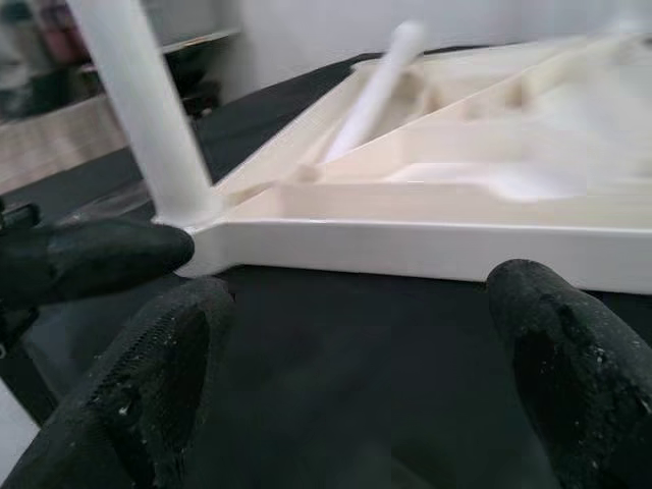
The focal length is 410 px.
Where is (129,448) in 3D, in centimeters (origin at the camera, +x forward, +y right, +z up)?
(6.1, -2.9, -3.0)

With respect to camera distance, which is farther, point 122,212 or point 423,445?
point 122,212

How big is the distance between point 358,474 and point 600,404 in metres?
0.11

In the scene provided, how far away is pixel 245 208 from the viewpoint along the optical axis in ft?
0.84

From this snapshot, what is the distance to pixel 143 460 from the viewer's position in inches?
2.44

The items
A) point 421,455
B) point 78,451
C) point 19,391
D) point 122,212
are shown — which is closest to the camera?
point 78,451

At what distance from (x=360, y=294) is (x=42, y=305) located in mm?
145

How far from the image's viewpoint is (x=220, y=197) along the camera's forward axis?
25.4 cm

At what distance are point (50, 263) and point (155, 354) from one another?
0.11 m

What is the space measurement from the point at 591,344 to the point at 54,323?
0.28 meters

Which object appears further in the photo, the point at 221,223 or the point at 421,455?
the point at 221,223

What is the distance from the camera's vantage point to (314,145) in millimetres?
344

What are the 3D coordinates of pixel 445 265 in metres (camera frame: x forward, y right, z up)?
(0.203, 0.059, -0.012)

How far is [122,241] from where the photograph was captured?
0.520ft

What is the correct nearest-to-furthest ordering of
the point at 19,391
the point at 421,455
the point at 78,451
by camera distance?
the point at 78,451 → the point at 421,455 → the point at 19,391

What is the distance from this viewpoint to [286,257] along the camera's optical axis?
23.9 centimetres

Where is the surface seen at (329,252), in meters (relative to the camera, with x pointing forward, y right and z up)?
(0.224, 0.002, -0.006)

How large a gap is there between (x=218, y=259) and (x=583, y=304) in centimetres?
21.1

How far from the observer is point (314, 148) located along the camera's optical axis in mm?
340

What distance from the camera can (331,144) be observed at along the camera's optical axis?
13.51 inches

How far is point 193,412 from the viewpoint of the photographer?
7.5 cm

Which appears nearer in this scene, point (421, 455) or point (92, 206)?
point (421, 455)

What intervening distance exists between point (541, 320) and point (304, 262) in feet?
0.56
